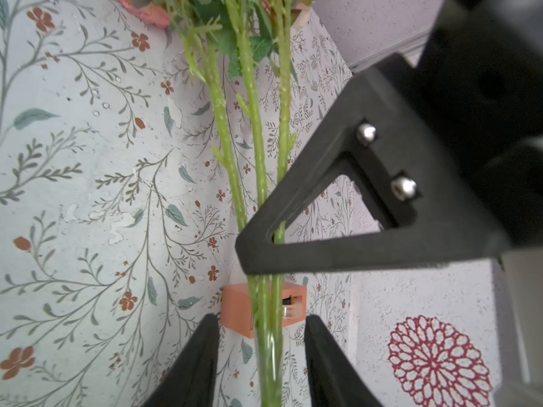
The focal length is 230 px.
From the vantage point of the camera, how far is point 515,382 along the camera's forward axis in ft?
0.280

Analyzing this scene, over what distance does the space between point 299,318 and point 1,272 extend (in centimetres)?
30.7

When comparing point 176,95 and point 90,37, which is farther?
point 176,95

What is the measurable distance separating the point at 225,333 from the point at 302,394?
0.230 m

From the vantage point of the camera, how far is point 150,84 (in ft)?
0.782

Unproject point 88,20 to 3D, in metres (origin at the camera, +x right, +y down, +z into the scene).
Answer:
(-0.168, -0.157, 0.198)

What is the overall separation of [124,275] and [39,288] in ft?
0.193

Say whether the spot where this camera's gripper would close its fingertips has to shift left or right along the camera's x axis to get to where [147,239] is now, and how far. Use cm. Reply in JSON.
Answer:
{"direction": "left", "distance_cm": 12.5}

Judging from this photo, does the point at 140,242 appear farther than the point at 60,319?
Yes

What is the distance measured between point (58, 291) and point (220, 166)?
7.83 inches

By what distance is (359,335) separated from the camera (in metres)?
0.593

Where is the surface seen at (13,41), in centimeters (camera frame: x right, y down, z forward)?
(-19.7, -11.4, 16.2)

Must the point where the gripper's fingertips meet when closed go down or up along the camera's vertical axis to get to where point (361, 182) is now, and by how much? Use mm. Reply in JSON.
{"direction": "up", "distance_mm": 58}

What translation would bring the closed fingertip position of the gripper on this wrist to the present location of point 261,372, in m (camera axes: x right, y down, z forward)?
(-0.001, 0.012, -0.007)

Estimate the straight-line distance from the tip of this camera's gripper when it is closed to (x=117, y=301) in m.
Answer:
0.183

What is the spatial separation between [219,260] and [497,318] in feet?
1.762

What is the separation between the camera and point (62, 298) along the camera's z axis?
0.587ft

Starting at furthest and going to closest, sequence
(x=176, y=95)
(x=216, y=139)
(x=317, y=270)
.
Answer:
(x=216, y=139) → (x=176, y=95) → (x=317, y=270)

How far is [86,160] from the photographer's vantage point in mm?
194

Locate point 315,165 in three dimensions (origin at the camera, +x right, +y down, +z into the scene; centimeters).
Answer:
(1.7, -1.4, 8.7)

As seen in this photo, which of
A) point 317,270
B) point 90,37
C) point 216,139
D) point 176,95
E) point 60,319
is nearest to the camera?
point 317,270

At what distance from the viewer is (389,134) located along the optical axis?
7.7 cm

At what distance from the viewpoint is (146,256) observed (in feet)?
0.750

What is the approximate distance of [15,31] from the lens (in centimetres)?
16.3

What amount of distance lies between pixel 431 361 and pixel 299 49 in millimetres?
673

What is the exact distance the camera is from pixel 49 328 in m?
0.173

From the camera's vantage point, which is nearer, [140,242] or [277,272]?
[277,272]
